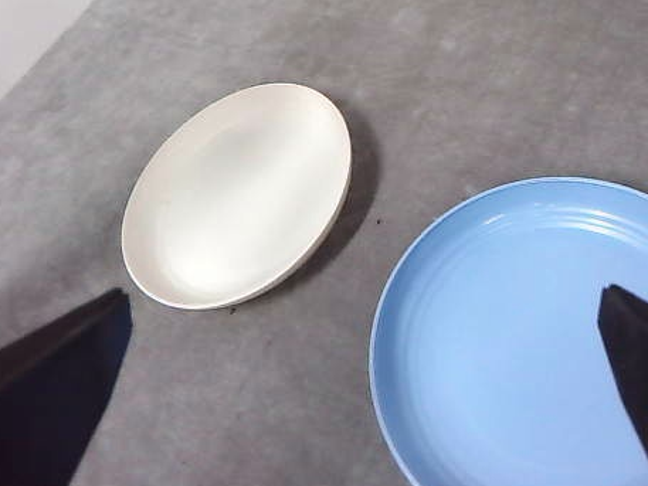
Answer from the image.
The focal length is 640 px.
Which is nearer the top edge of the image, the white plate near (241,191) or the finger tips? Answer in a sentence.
The white plate near (241,191) is nearer the top of the image than the finger tips.

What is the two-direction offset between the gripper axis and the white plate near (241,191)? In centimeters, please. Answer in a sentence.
It's 9.9 centimeters to the left and 14.2 centimeters down.

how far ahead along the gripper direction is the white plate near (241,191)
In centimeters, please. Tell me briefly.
About 36.3 centimeters along the axis.

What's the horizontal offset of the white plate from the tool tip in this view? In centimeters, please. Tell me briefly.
Maybe 9.9 centimeters to the left.

